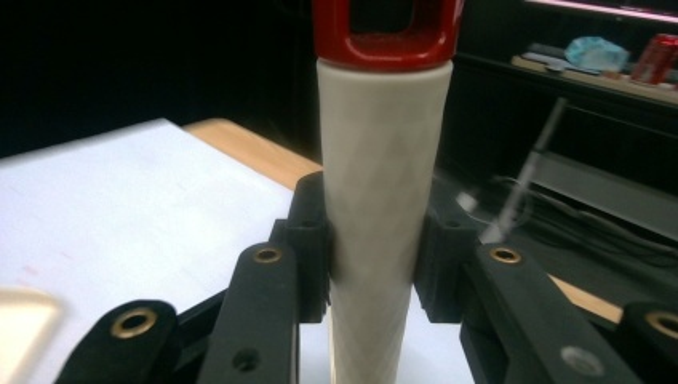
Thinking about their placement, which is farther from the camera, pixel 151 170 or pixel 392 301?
pixel 151 170

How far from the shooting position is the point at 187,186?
38.4cm

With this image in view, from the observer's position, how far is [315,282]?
8.1cm

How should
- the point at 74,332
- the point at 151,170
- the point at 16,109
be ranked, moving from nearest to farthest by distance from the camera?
the point at 74,332, the point at 151,170, the point at 16,109

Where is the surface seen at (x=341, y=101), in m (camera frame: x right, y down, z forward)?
(0.001, -0.017, 0.066)

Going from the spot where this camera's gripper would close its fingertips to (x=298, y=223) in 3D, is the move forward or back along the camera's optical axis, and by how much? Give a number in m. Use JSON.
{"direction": "back", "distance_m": 0.033}

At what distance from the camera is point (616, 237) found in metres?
1.57

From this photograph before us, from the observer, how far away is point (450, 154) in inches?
69.96

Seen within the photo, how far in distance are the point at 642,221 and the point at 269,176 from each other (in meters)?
1.45

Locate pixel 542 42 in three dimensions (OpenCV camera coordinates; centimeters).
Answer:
(80.8, -59.1, 136.4)

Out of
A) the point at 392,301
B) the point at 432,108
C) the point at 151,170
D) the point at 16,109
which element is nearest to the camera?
the point at 432,108

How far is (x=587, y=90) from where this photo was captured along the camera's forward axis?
787 mm

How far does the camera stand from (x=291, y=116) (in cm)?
145.0

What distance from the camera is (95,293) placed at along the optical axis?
25.5cm

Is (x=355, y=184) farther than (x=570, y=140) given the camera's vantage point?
No

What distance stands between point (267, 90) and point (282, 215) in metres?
1.19

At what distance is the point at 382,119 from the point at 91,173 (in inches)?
16.70

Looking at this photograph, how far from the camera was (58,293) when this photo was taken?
251mm

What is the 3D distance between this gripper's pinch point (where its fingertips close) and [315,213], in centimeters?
3.2

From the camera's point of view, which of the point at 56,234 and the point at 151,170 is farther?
the point at 151,170

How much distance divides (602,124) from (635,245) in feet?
2.25

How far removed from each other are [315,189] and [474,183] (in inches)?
68.31

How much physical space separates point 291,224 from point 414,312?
22.8cm

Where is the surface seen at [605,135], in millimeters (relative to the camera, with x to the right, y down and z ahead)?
(955, -202, 1233)

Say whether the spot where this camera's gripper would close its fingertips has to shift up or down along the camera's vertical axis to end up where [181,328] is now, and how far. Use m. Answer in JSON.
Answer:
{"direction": "down", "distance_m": 0.018}

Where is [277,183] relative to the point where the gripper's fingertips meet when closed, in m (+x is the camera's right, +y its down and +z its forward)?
(-0.081, -0.017, 0.300)

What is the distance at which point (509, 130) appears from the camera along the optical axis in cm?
147.9
